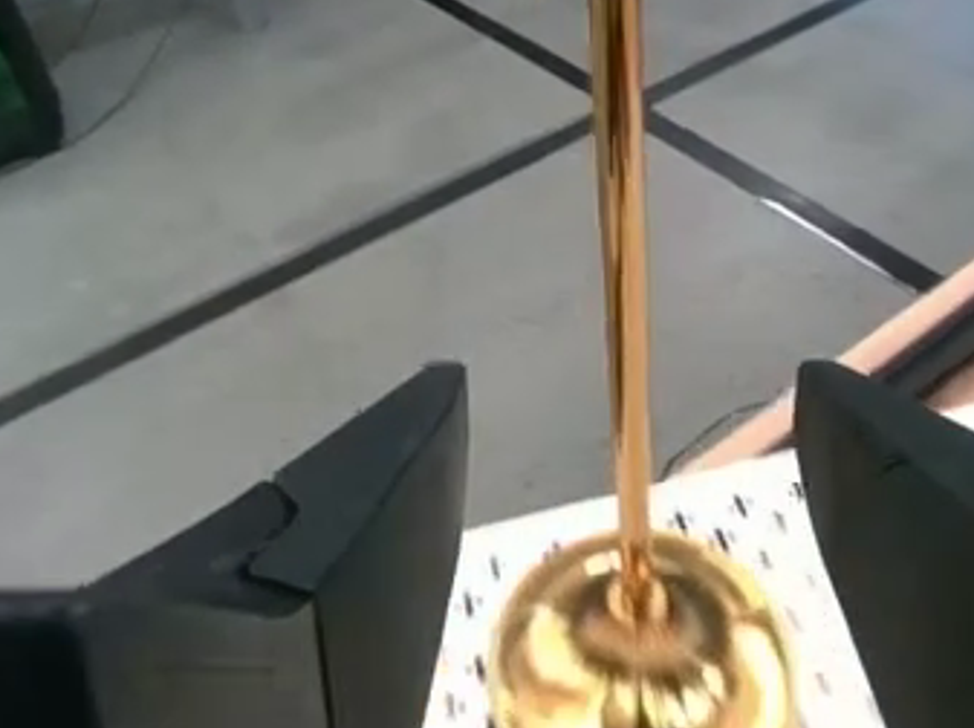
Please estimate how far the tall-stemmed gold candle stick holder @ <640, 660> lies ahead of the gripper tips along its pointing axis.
roughly 65 millimetres

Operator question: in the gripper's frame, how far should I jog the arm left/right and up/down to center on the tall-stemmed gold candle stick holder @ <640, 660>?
right 9 millimetres, down 99 millimetres

